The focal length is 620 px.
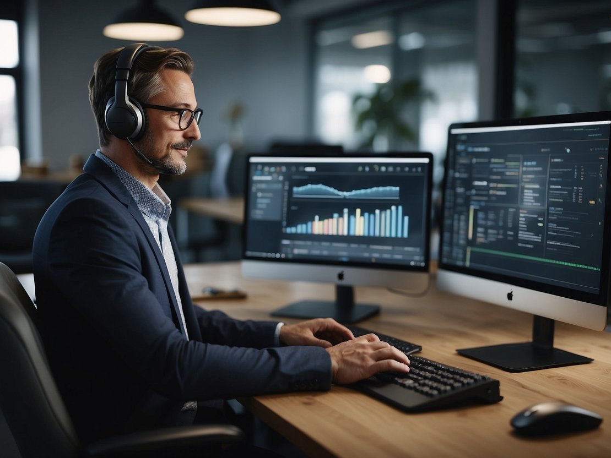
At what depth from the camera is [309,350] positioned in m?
1.21

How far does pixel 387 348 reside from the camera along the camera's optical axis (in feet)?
4.04

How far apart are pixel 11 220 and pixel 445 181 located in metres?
2.65

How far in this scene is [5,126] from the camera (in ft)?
19.9

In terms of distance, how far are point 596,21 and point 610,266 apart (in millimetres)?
2958

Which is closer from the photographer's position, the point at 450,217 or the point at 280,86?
the point at 450,217

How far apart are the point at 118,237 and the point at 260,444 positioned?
1.40m

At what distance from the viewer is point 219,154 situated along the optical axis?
6.02 metres

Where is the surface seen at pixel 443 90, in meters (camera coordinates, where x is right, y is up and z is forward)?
(1.11, 1.12, 4.96)

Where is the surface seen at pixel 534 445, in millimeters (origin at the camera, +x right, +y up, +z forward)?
(353, -334, 954)

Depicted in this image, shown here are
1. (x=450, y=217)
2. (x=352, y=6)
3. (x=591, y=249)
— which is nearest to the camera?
(x=591, y=249)

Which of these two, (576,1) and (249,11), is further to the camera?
(576,1)

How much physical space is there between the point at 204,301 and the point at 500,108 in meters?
2.89

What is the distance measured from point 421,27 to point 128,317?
472 centimetres

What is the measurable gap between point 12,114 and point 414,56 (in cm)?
396

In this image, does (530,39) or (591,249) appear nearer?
(591,249)

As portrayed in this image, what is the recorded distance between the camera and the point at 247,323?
1.51m

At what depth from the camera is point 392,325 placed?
1685 millimetres

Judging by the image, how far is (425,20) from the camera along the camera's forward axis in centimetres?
519

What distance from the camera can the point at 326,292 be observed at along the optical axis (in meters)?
2.13

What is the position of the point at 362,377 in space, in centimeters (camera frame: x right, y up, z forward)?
(11, -29, 120)

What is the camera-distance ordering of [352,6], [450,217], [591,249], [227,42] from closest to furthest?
[591,249], [450,217], [352,6], [227,42]

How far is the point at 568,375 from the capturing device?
1.28 metres
